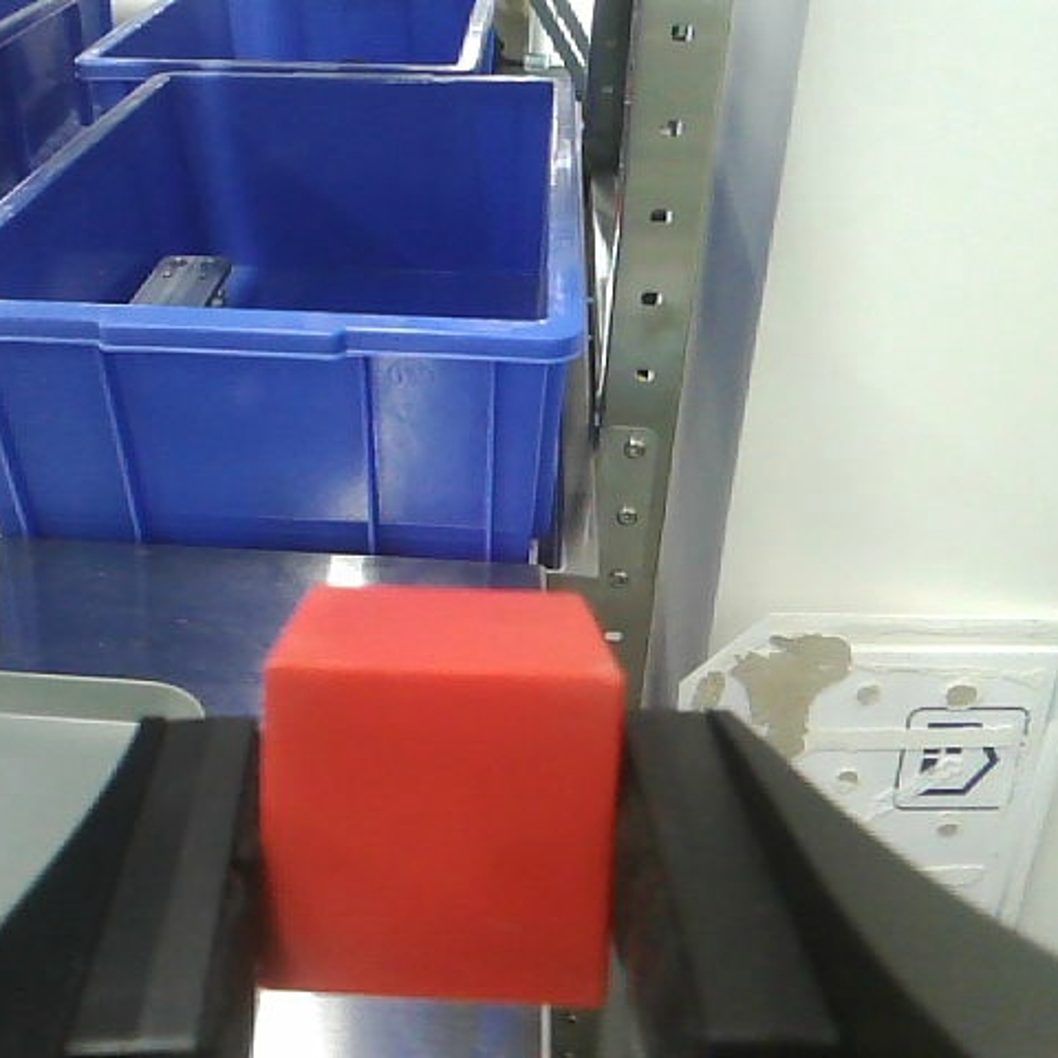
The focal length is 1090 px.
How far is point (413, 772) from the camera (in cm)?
9.6
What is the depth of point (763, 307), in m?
0.73
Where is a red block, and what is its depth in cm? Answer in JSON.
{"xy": [441, 721], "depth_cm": 9.5}
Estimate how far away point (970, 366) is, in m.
0.72
